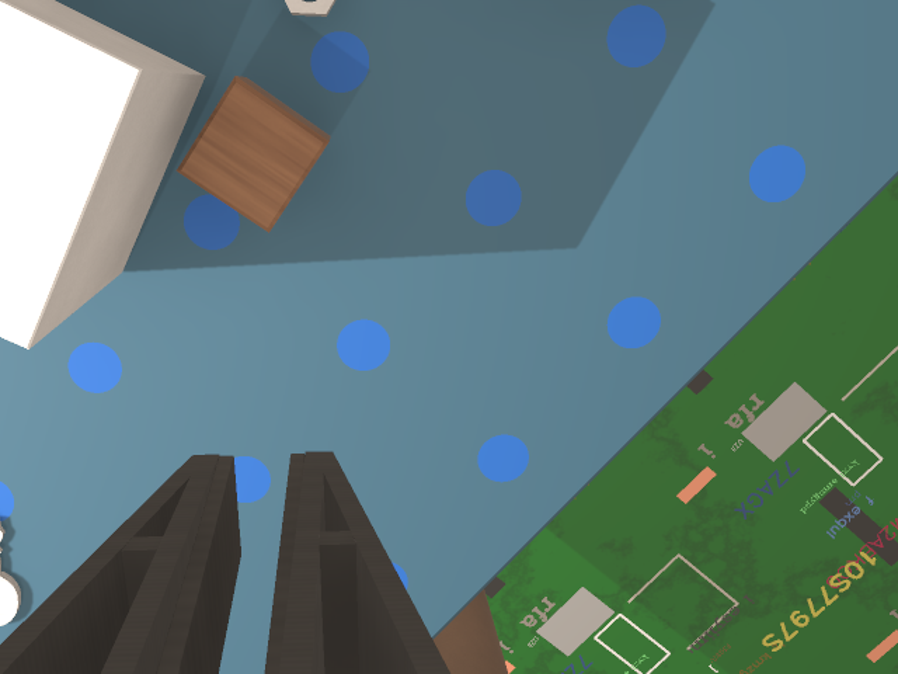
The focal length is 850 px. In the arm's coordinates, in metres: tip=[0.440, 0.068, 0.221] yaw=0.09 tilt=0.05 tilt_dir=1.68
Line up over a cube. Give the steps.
Cube: at (253, 152)
Going straight down, the gripper lands at: (312, 253)
Error right in the picture: about -0.013 m
Error up in the picture: about 0.031 m
Picture right, in the arm's axes = (cos(yaw), sin(yaw)) = (cos(0.09), sin(0.09)) = (0.996, 0.090)
Picture up, in the arm's axes = (-sin(yaw), cos(yaw)) = (-0.090, 0.996)
Move = error right * picture right + error up * picture up = -0.013 * (0.996, 0.090) + 0.031 * (-0.090, 0.996) = (-0.016, 0.030) m
Target = tip + move = (0.440, 0.068) + (-0.016, 0.030) = (0.424, 0.098) m
Distance to move = sqrt((-0.016)^2 + 0.030^2) = 0.034 m
Already lined up (within 0.02 m)? 0.034 >= 0.02, so no
